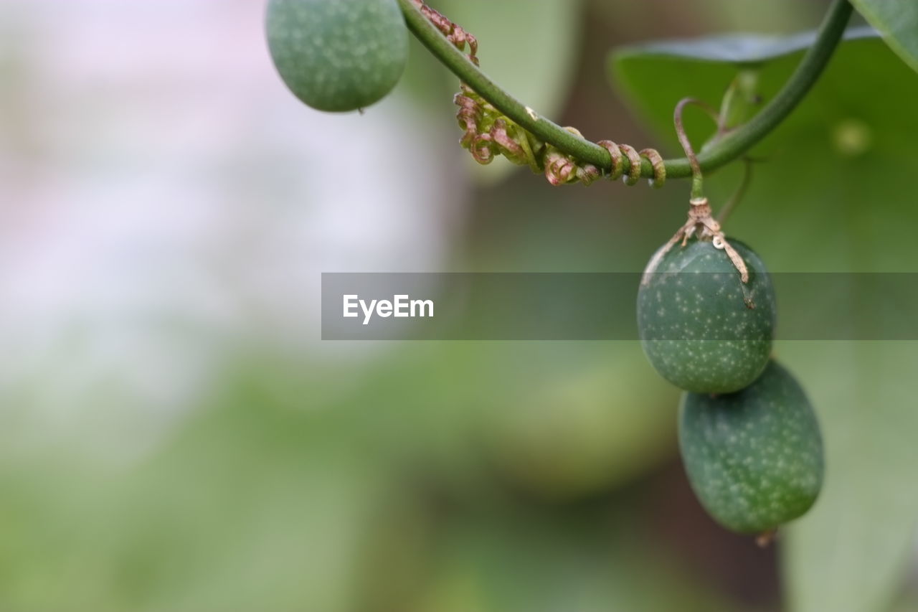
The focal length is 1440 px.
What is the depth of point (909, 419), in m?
0.15
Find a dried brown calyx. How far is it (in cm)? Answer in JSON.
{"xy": [701, 232], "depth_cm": 11.8}
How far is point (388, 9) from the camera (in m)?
0.10
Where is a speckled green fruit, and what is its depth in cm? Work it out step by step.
Position in the image: (753, 453)
Endpoints: (747, 387), (760, 532)
Apparent size = sqrt((760 - 747)^2 + (532 - 387)^2) = 146 px
True size ≈ 1.3 cm
Distance = focal length * true size / apparent size = 1440 * 1.3 / 146 = 12.8 cm
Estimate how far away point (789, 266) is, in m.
0.16
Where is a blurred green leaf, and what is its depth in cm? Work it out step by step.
Position in the image: (731, 48)
Endpoints: (612, 55), (877, 35)
Apparent size = sqrt((877 - 612)^2 + (55 - 35)^2) = 266 px
True size ≈ 2.6 cm
Distance = focal length * true size / apparent size = 1440 * 2.6 / 266 = 14.1 cm
